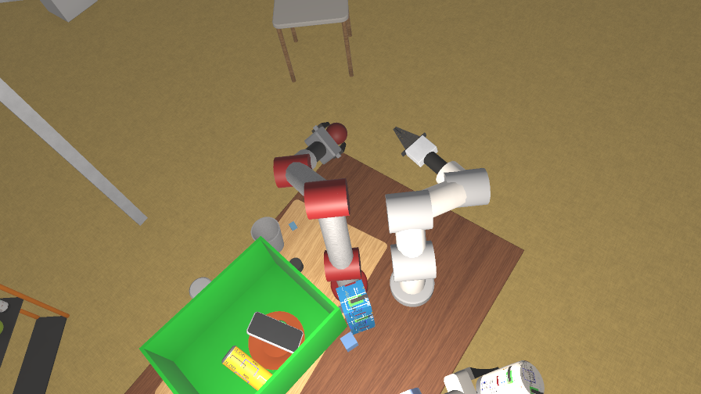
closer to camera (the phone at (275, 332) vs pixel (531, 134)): the phone at (275, 332)
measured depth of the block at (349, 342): 1.21m
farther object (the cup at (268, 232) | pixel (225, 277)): the cup at (268, 232)
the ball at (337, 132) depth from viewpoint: 1.34m
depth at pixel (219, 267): 2.39m
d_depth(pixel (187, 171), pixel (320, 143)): 1.46m
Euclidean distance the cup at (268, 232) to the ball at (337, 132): 0.37m
